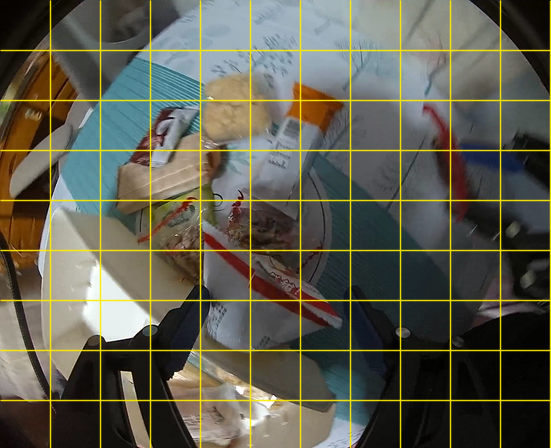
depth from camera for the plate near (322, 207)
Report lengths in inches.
7.6 inches.
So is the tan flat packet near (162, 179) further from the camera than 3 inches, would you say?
Yes.
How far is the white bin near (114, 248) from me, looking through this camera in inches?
5.6 inches.
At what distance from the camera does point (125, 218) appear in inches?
7.9 inches.
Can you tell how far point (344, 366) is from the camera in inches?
7.8 inches.
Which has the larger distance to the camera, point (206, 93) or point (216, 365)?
Point (206, 93).
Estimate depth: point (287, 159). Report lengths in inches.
6.9 inches.
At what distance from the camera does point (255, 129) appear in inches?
6.6 inches.
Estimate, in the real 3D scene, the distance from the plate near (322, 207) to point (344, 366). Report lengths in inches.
7.1 inches.
